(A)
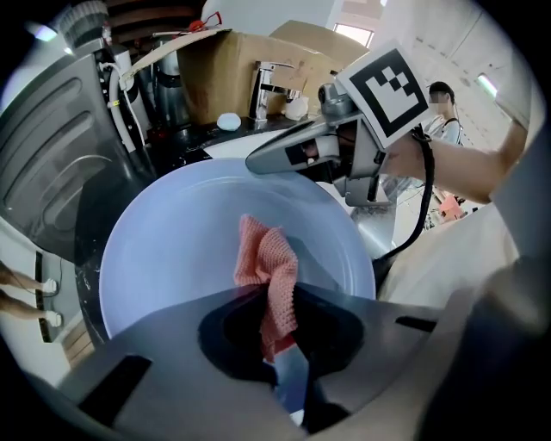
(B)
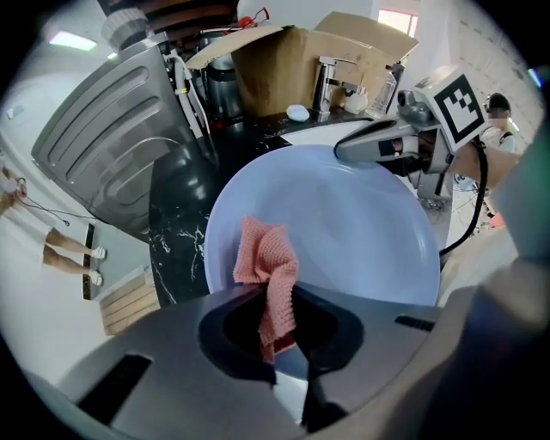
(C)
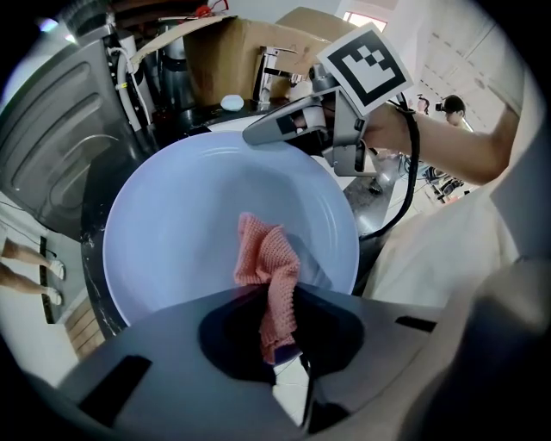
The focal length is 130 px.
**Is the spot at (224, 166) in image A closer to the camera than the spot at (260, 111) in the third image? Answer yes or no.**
Yes.

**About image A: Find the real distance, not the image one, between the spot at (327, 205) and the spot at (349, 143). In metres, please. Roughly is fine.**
0.07 m.

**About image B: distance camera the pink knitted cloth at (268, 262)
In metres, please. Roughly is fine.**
0.10 m.

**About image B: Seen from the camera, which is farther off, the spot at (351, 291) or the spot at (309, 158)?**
The spot at (309, 158).

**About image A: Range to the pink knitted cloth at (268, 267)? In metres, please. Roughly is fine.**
0.10 m.

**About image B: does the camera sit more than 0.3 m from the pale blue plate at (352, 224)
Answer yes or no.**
No.

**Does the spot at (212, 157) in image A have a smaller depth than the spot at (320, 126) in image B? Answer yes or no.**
Yes.

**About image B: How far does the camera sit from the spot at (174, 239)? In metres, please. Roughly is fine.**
0.14 m.

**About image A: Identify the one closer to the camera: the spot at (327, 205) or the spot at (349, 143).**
The spot at (349, 143).

